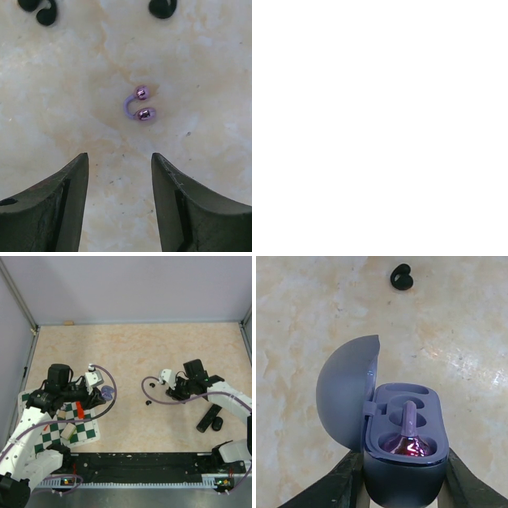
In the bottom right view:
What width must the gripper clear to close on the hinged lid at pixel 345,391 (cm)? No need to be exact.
Roughly 2 centimeters

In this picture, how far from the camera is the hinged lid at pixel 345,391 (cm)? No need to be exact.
Roughly 11 centimeters

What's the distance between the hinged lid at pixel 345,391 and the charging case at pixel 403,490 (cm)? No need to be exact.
Roughly 4 centimeters

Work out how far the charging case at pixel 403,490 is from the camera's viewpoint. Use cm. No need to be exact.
Roughly 11 centimeters

